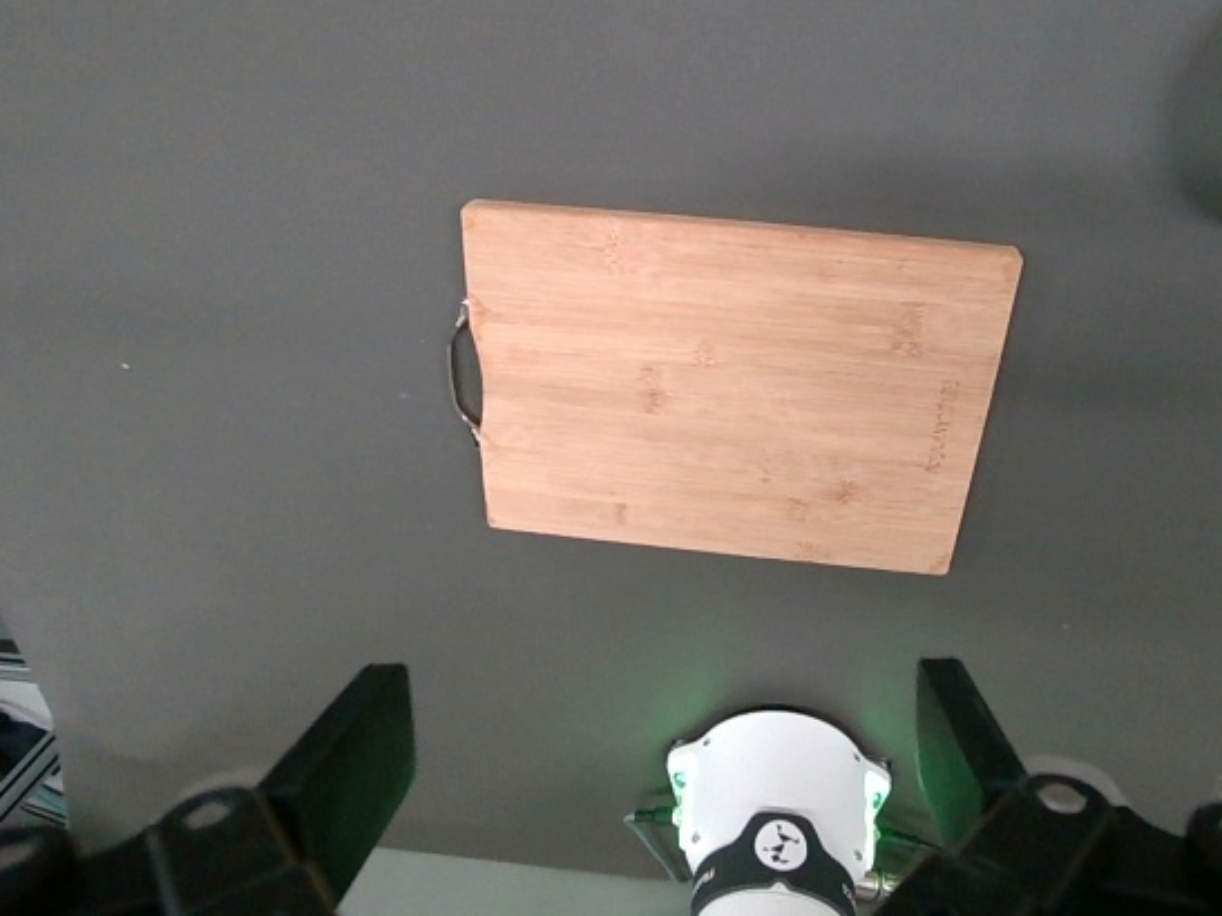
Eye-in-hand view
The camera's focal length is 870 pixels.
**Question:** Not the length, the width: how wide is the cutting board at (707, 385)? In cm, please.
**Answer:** About 32.5 cm, judging by the image.

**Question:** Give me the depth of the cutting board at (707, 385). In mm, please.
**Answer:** The depth is 554 mm.

